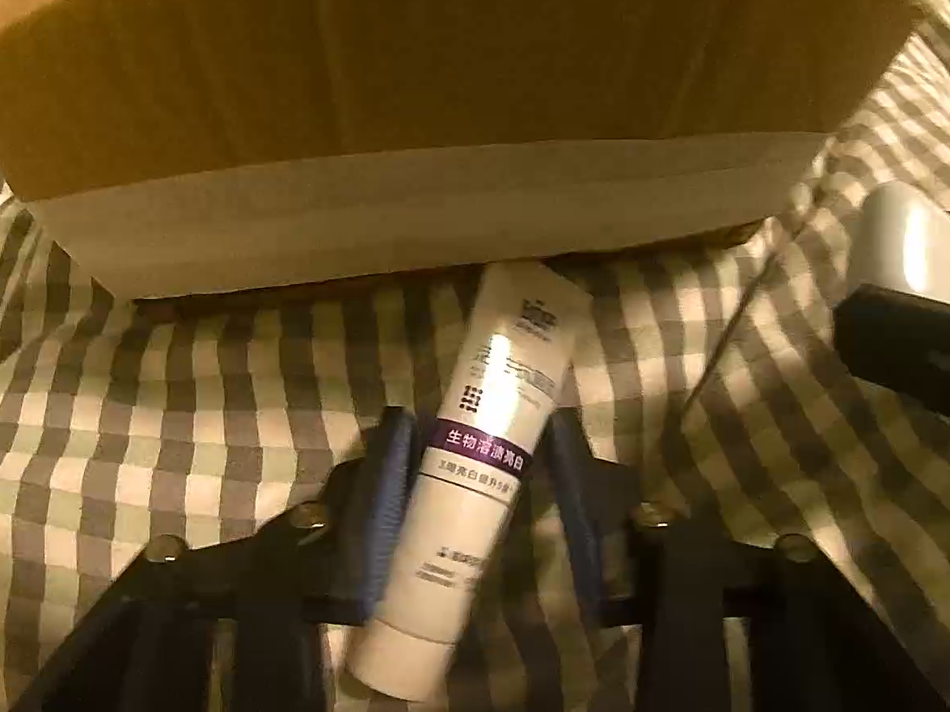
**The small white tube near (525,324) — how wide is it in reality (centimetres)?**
2.3 cm

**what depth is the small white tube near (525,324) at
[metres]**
0.124 m

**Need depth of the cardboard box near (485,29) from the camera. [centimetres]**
6.8 cm

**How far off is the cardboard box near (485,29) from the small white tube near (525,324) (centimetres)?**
7.4 cm

